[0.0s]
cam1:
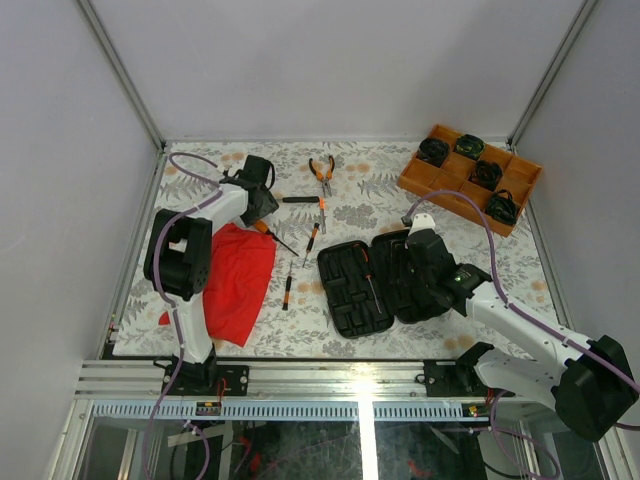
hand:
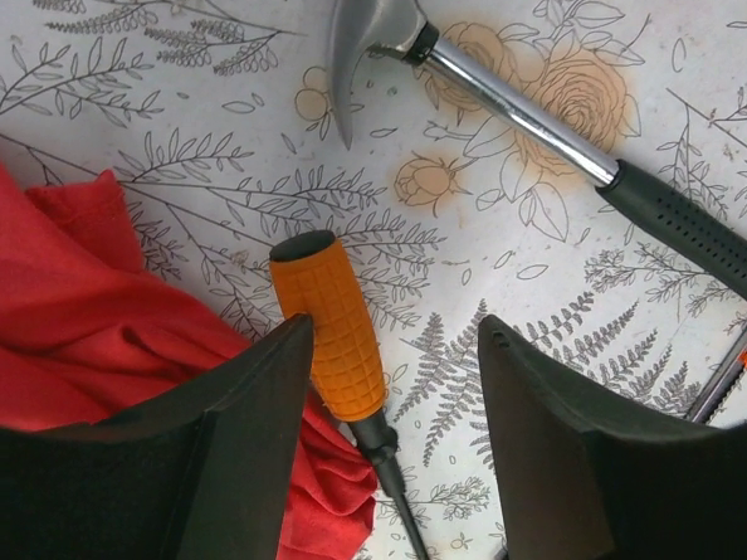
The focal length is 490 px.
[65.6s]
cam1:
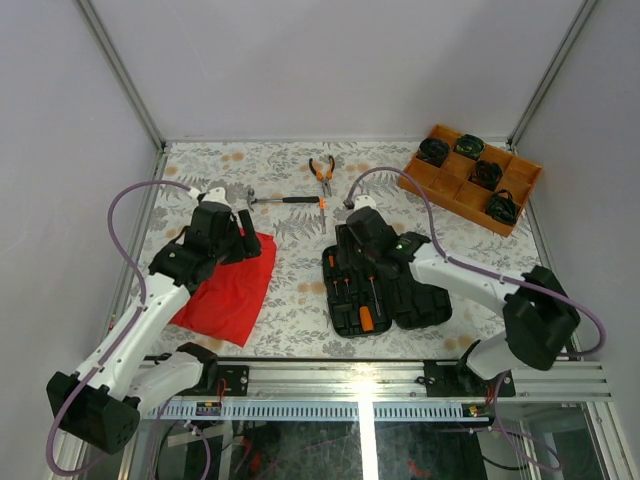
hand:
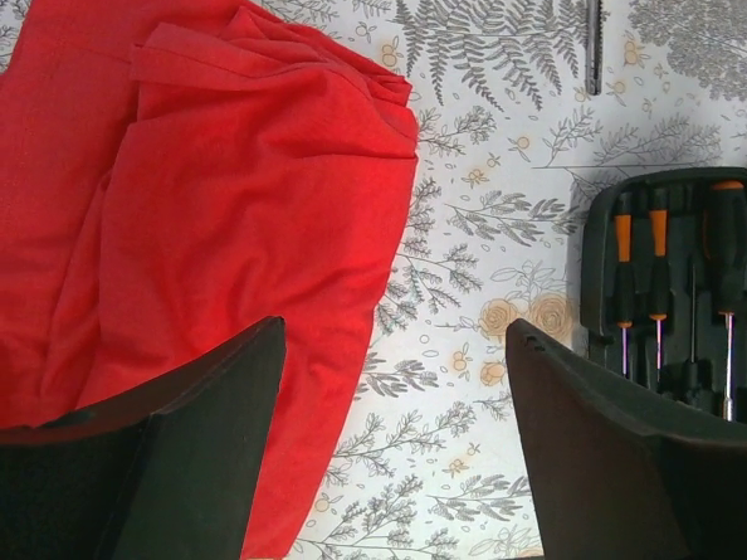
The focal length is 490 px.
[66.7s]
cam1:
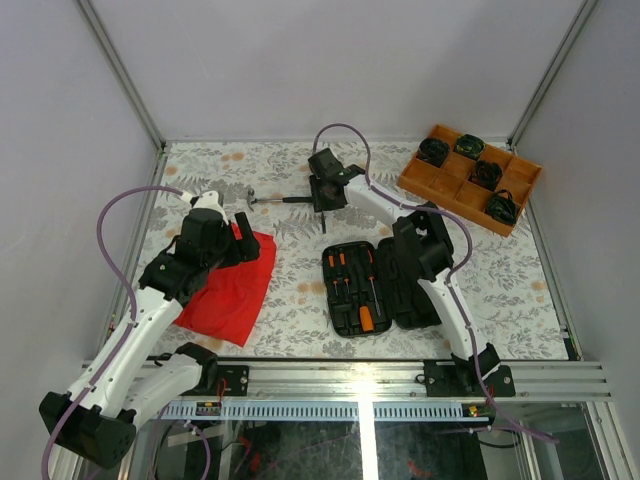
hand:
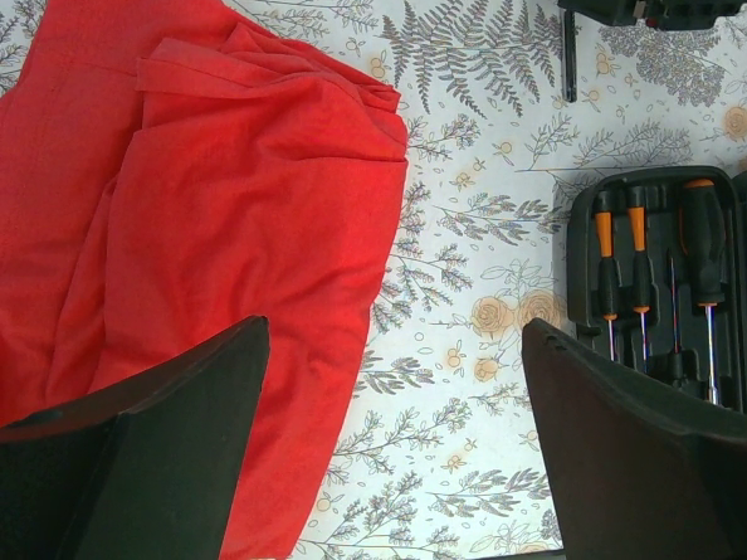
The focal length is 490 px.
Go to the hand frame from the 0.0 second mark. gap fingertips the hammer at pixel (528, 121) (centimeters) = 7.6
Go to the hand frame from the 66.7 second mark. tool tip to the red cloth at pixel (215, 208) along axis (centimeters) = 11.5
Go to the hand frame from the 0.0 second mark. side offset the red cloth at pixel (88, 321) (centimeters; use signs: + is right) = -8.6
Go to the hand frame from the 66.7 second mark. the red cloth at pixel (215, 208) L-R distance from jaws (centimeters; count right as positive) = -10.0
